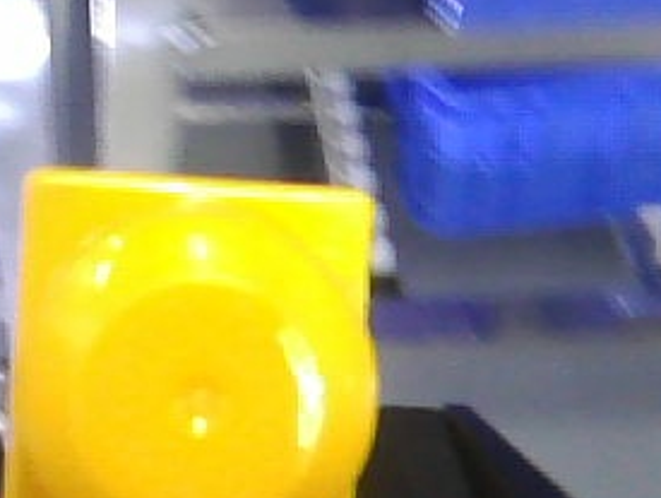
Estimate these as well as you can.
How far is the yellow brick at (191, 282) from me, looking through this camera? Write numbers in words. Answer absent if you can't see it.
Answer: Four inches
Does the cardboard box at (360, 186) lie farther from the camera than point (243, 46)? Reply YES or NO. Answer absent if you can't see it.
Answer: absent
